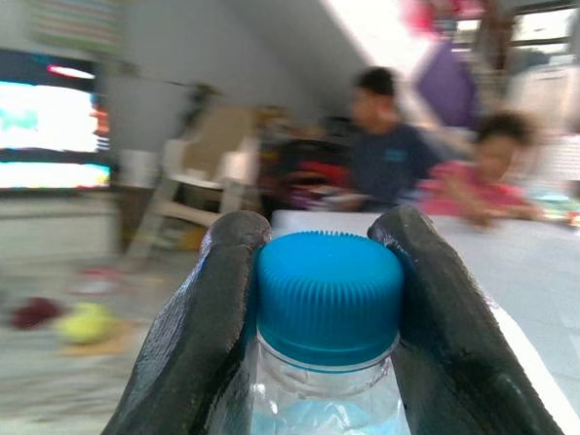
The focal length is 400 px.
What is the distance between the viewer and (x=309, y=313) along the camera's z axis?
68 millimetres

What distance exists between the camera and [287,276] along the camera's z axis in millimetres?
69

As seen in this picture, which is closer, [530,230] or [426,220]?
[426,220]

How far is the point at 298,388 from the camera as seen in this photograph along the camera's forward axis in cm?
8.2

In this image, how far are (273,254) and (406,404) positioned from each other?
4.3 centimetres

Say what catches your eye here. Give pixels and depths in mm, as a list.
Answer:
- bottle [328,308]: 67 mm

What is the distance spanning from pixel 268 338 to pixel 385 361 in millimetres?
26

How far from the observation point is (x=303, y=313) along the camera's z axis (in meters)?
0.07

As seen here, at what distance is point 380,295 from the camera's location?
0.07 meters

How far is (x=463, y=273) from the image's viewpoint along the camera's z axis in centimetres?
7.3

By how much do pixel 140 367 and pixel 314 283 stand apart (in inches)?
1.21

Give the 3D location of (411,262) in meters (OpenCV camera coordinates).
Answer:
(0.023, 0.008, 0.076)

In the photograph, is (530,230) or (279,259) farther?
(530,230)

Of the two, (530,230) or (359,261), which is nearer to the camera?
(359,261)

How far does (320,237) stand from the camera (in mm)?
83

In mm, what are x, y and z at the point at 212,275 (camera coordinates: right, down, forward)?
(-14, 11, 72)

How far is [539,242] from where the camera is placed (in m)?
0.86
